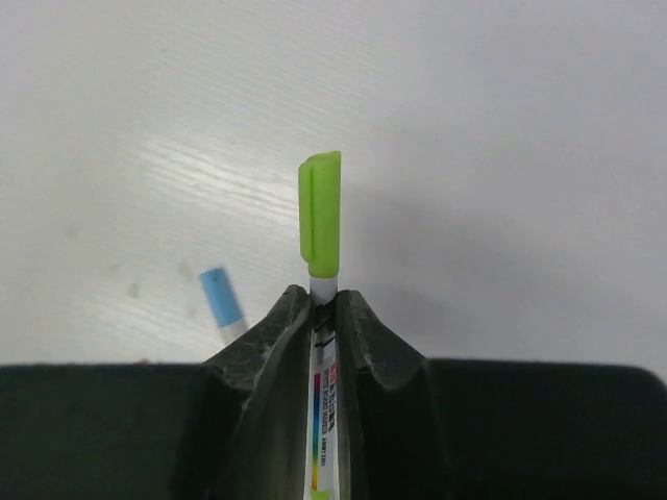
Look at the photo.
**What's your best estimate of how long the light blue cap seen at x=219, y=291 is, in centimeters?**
roughly 3.0 cm

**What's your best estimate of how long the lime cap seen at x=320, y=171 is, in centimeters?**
roughly 4.0 cm

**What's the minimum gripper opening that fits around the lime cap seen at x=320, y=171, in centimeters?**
roughly 1.3 cm

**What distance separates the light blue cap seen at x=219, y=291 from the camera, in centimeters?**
roughly 21.6 cm

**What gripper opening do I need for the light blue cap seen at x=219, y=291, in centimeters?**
roughly 1.4 cm

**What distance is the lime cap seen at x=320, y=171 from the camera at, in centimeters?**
roughly 12.8 cm

